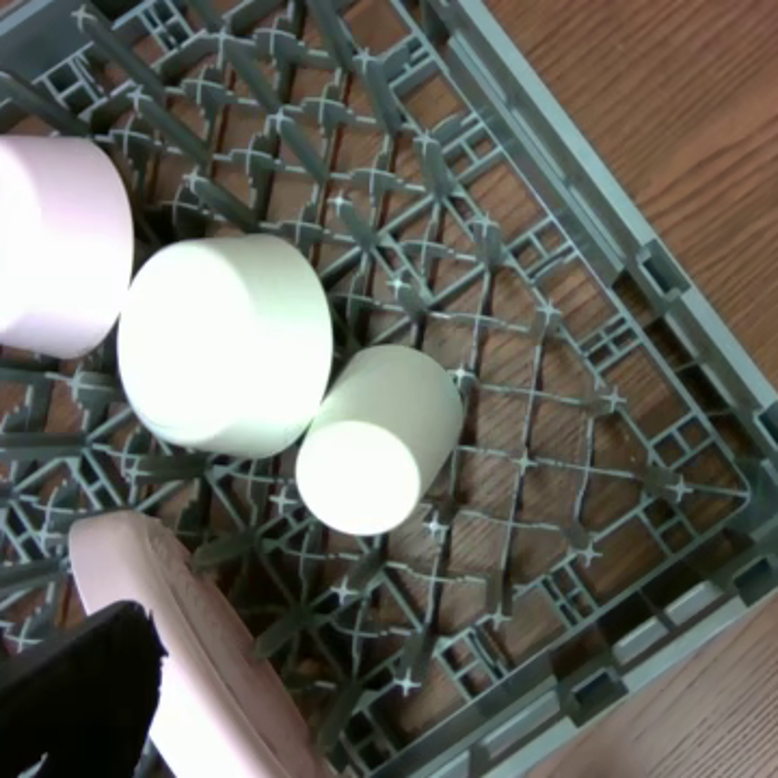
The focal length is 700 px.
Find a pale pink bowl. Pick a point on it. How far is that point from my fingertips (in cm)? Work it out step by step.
Where the fingertips would meet: pixel (483, 643), depth ~ 9.5 cm
Pale pink bowl: pixel (27, 212), depth ~ 32.4 cm
Ahead = object depth - fingertip depth = 32.4 - 9.5 = 22.9 cm
Right of the fingertips ~ -21.3 cm
Down from the fingertips ~ -11.6 cm
Total distance = sqrt(ahead**2 + right**2 + down**2) = sqrt(22.9**2 + (-21.3)**2 + (-11.6)**2) = 33.4 cm
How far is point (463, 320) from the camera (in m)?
0.420
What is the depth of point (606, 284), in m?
0.412
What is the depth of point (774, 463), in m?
0.359
